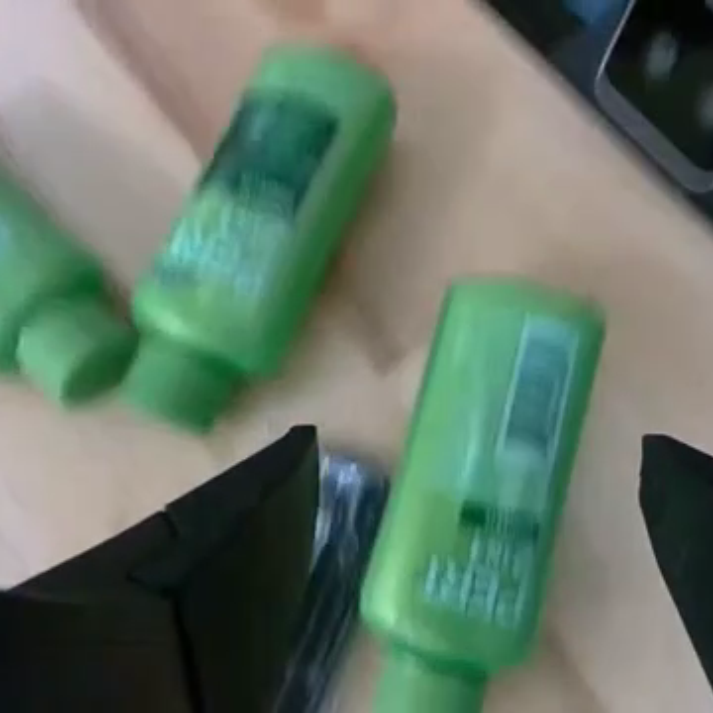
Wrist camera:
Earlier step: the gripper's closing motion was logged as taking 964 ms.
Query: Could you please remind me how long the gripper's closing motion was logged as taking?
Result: It was logged as taking 964 ms.
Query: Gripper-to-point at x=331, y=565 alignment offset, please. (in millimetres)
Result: left: 36 millimetres and down: 56 millimetres
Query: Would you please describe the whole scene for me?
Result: Three green bottles with green caps lie on a pale, beige surface, and one of them is cut off by the left edge. A dark item with a shiny, plastic-like covering is near the bottom, and part of a dark object with a silvery edge shows at the top right. The black gripper fingers reach in from the bottom left and the right, and the picture is rather blurry.
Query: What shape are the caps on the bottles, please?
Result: Roughly cylindrical.
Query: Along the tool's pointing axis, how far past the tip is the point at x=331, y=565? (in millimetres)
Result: 49 millimetres
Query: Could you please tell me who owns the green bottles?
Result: Sorry, I can't tell from the photo.
